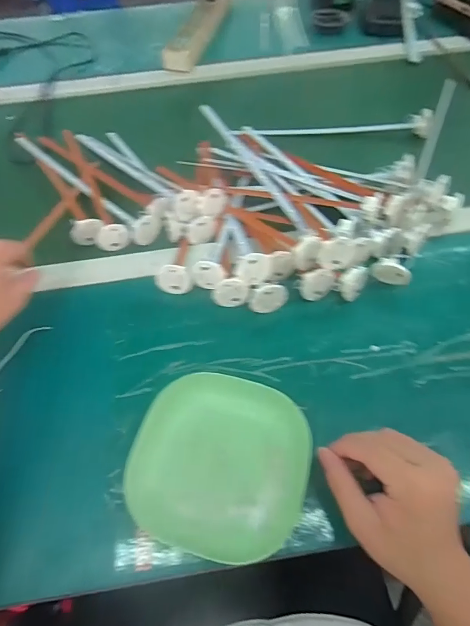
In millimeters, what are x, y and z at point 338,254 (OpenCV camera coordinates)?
(108, -61, 426)

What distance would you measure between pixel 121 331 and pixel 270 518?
239mm

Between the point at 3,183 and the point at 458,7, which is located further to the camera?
the point at 3,183

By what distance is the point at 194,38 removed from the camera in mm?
771

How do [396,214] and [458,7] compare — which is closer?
[396,214]

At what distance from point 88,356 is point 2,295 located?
105mm

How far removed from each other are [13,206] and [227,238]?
87.5cm

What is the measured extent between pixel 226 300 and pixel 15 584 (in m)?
0.31

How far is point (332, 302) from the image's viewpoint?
1.493 ft

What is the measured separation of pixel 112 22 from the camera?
904 millimetres

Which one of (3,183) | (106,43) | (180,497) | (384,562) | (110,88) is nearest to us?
(384,562)

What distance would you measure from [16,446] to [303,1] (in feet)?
3.49

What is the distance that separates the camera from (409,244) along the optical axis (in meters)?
0.46

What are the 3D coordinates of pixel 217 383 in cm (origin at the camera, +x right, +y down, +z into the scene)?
(-1.6, 6.5, 38.0)

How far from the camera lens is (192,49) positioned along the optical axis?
0.76 meters

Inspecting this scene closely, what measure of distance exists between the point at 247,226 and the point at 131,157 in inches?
9.58

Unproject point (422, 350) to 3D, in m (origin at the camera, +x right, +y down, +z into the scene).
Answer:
(0.193, 0.039, 0.421)

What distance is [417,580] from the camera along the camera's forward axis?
30.3 centimetres

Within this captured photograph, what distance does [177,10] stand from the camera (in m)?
0.92

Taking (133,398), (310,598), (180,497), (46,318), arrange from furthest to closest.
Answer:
1. (310,598)
2. (46,318)
3. (133,398)
4. (180,497)

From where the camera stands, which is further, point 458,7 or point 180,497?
point 458,7

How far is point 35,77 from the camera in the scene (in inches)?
33.92

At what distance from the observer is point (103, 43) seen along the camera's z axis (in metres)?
0.90
